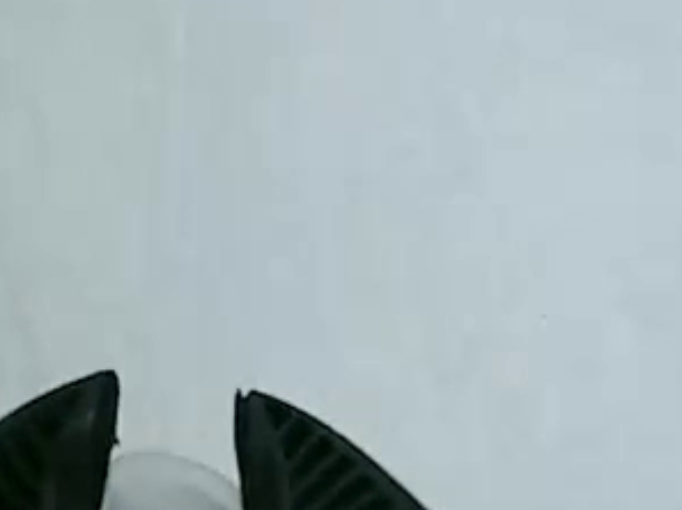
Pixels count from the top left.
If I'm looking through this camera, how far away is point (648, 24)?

29.7 cm.

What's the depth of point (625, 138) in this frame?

28.9 cm.

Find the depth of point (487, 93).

28.3 cm.

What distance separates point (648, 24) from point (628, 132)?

3.2 cm.

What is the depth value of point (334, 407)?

25.9 cm.

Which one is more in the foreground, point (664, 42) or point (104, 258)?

Point (104, 258).

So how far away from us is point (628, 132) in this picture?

29.0 cm.

